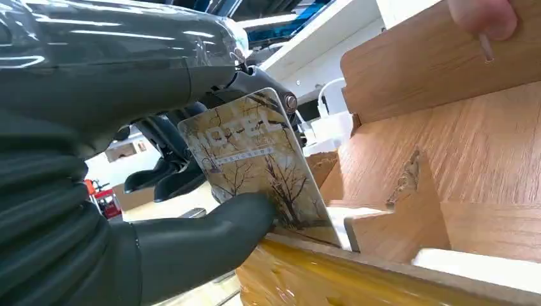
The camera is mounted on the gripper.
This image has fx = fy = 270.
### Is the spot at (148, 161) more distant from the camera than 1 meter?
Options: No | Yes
Yes

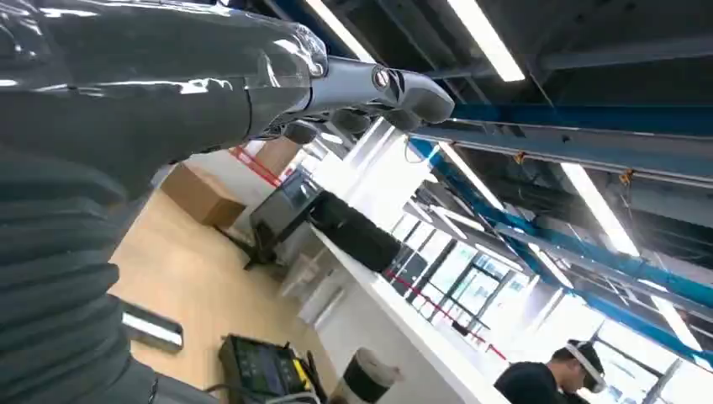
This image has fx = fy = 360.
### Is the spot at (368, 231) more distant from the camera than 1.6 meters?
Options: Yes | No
No

